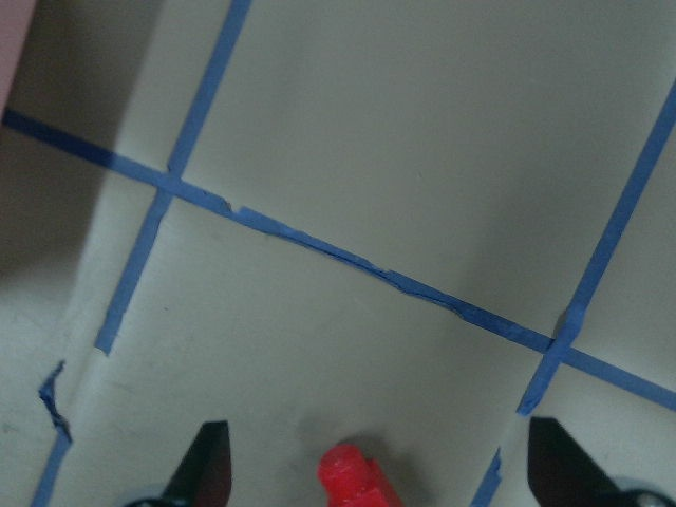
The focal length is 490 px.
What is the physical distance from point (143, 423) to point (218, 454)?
6.86 inches

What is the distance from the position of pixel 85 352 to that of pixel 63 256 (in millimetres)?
55

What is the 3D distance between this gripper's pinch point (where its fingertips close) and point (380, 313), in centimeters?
11.5

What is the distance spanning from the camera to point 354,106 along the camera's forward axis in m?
0.26

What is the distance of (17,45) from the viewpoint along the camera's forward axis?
0.25 metres

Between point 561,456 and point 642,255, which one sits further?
point 642,255

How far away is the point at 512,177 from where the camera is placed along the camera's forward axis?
0.26m

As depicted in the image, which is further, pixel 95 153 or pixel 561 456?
pixel 95 153

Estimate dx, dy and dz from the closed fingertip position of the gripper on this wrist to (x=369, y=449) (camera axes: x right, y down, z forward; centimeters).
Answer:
(0.5, 5.4, 12.1)

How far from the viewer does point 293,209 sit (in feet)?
0.88

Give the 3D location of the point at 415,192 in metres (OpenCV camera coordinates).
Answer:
(0.041, -0.034, 0.265)

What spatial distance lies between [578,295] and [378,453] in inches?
5.64

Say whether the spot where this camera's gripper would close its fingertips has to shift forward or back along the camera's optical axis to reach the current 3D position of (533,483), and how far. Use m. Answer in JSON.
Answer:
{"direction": "back", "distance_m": 0.018}

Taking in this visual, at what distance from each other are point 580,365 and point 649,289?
5.6 cm

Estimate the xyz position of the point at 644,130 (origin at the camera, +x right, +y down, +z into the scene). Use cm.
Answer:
(16.3, -6.6, 26.0)

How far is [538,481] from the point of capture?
139mm

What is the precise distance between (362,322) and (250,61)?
15.2 centimetres

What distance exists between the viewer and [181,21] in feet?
0.84

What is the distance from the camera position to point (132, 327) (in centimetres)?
27.4

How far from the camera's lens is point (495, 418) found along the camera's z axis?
27.9 cm

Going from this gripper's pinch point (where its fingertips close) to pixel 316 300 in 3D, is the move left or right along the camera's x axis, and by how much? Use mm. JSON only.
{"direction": "left", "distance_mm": 25}

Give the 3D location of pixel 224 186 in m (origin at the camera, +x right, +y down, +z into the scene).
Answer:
(-0.062, -0.037, 0.265)

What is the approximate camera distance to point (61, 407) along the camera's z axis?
0.918 feet

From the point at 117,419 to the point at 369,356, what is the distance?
149mm

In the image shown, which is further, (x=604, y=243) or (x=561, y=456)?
(x=604, y=243)
